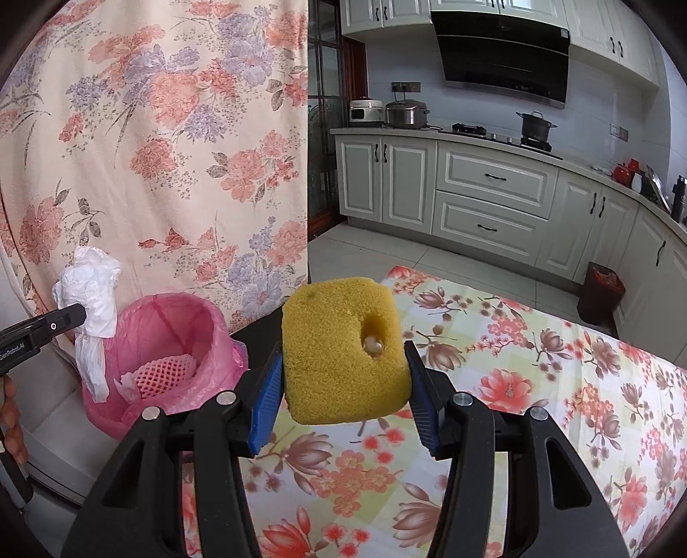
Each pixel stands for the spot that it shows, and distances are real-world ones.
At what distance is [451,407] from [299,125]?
2.115 feet

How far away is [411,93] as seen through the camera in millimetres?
1682

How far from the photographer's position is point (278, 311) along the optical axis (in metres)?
0.737

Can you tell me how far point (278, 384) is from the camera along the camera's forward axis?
0.095m

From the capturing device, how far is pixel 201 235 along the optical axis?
445mm

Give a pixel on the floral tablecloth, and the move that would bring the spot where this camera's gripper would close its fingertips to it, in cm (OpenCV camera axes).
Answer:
(537, 386), offset (25.3, 9.9, 13.3)

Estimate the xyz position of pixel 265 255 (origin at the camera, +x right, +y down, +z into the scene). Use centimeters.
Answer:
(-19.1, -6.9, 61.6)

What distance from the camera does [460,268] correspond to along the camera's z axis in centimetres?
156.6

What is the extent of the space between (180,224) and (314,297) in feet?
1.358

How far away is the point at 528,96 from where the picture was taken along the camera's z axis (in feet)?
3.787

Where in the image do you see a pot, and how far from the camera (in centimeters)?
[535, 126], 108.7 centimeters

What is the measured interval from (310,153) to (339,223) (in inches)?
25.41

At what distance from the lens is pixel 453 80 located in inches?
54.00

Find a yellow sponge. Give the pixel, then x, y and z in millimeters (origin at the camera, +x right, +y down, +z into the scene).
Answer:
(335, 352), at (-4, 28, 105)

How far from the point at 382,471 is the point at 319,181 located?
217.2cm

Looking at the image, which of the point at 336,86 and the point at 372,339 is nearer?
the point at 372,339

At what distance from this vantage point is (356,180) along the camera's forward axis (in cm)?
183.4

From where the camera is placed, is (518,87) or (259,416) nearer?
(259,416)

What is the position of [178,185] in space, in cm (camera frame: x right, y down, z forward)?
(-28.8, -17.1, 36.9)

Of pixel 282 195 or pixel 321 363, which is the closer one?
pixel 321 363

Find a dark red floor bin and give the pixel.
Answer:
(601, 292)
